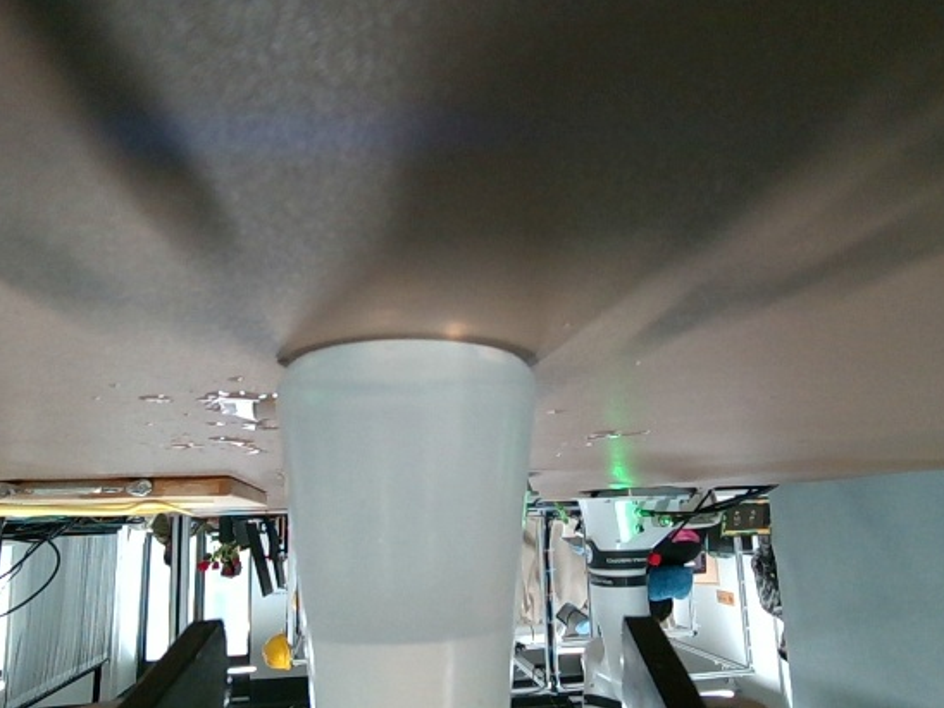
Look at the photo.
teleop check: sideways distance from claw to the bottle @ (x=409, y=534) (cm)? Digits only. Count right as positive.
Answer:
-0.4
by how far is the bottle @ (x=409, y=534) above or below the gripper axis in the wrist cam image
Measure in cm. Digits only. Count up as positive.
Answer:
2.5
